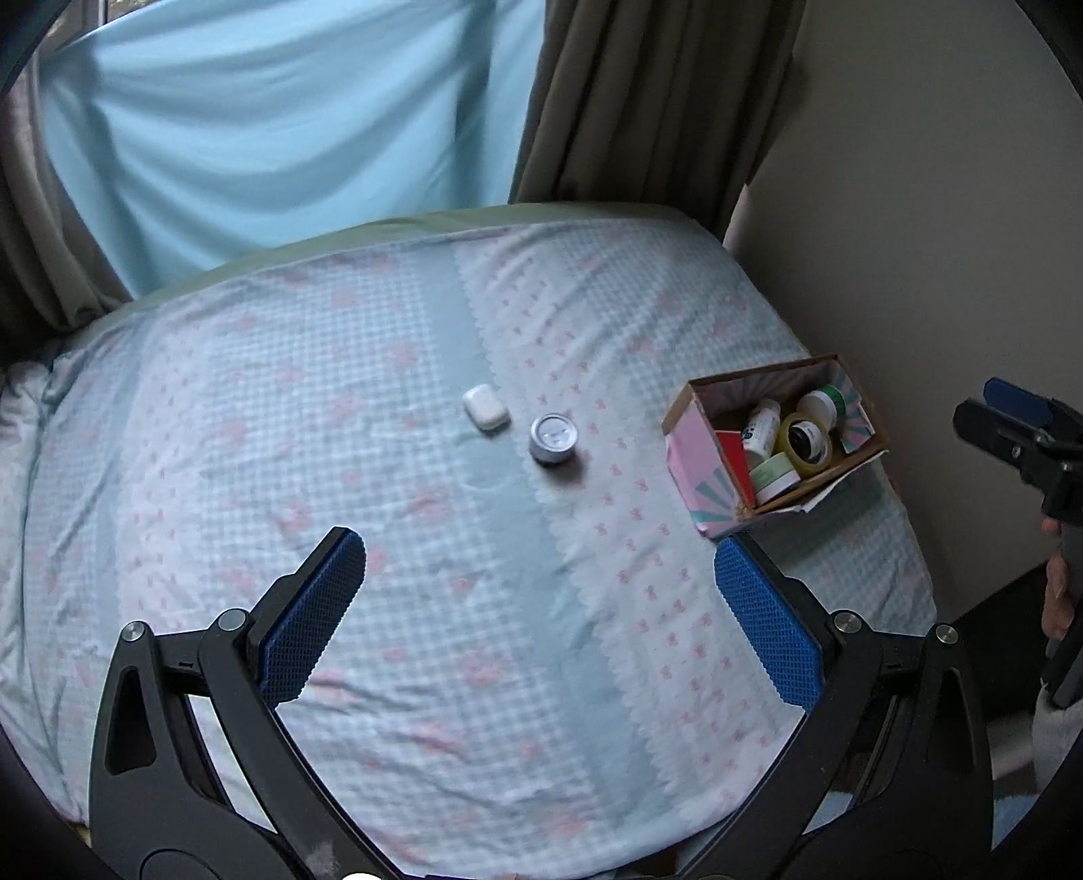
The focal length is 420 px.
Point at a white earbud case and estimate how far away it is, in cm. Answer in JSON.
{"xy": [486, 407], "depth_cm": 50.6}
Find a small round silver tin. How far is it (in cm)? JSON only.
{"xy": [554, 438], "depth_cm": 47.2}
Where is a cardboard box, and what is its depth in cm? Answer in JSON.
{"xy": [698, 474], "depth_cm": 46.2}
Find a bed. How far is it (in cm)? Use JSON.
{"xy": [407, 610], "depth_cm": 37.8}
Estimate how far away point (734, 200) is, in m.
0.872
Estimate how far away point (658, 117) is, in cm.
72.4
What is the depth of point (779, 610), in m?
0.072
